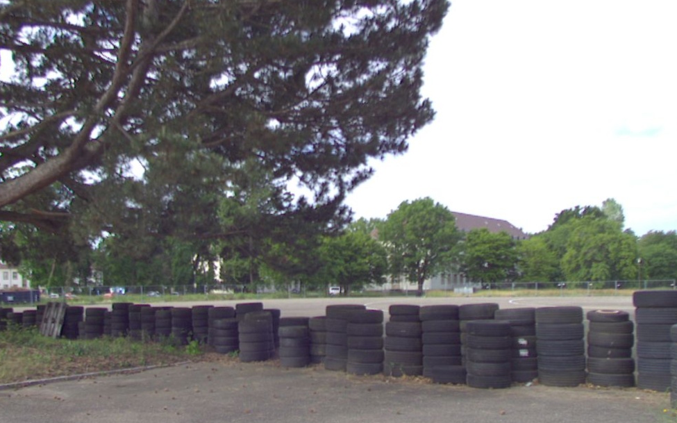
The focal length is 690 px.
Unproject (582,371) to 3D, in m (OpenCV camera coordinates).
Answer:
(3.41, 2.19, 9.88)

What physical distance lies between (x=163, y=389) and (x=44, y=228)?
6607 millimetres

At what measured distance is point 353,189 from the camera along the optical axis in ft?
50.1

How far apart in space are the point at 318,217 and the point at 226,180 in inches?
291

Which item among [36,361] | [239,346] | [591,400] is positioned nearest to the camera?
[591,400]

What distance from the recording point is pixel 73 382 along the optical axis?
11.1 m

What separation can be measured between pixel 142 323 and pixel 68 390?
26.6ft

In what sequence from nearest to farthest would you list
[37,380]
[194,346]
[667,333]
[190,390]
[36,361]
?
[667,333] < [190,390] < [37,380] < [36,361] < [194,346]

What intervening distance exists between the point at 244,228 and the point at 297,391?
280 inches

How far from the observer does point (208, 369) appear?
12964 millimetres

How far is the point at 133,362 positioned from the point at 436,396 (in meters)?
6.40

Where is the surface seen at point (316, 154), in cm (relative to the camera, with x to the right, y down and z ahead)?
(-47, -112, 1425)

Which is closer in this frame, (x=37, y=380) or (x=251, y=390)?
(x=251, y=390)

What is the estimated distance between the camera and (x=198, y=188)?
10.0 m

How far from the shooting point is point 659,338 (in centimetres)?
928

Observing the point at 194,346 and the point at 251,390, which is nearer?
the point at 251,390

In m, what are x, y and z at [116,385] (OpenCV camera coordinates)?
(-3.54, 2.69, 10.63)

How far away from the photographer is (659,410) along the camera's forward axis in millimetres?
7753

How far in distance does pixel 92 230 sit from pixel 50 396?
4277mm

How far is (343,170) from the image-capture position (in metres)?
14.8

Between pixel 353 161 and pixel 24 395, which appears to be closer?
pixel 24 395

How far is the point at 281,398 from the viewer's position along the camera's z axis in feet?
30.2

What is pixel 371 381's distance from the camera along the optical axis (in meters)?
11.0
